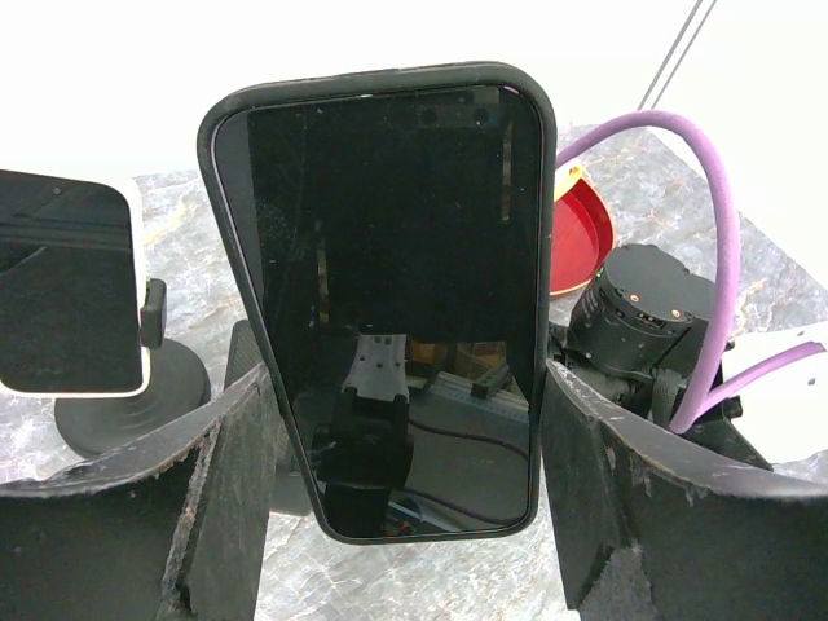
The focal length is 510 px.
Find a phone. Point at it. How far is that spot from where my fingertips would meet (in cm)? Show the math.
Where the fingertips would meet: pixel (415, 375), depth: about 14.9 cm
Phone: pixel (381, 199), depth: about 11.1 cm
Ahead = object depth - fingertip depth = 11.1 - 14.9 = -3.8 cm
Right of the fingertips: about -0.7 cm
Down from the fingertips: about -4.3 cm
Distance = sqrt(ahead^2 + right^2 + down^2) = sqrt((-3.8)^2 + (-0.7)^2 + (-4.3)^2) = 5.8 cm
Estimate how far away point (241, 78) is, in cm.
57.5
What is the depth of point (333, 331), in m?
0.128
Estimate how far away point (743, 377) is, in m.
0.274
